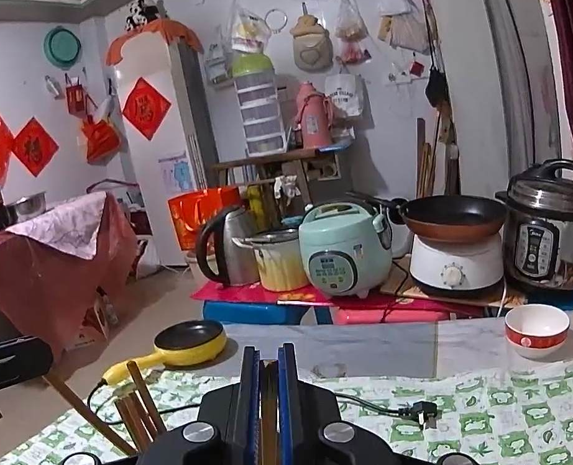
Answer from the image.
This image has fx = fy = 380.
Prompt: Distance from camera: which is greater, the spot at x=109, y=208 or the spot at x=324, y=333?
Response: spot at x=109, y=208

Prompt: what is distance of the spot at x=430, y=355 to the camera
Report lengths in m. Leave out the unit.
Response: 0.61

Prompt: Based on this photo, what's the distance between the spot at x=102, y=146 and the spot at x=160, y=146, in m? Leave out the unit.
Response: 0.68

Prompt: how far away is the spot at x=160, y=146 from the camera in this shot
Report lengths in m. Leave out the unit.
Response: 2.46

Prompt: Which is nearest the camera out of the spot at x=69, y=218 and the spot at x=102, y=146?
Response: spot at x=69, y=218

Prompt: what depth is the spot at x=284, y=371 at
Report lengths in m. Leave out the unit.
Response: 0.10

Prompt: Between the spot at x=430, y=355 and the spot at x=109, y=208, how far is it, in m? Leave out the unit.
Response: 1.76

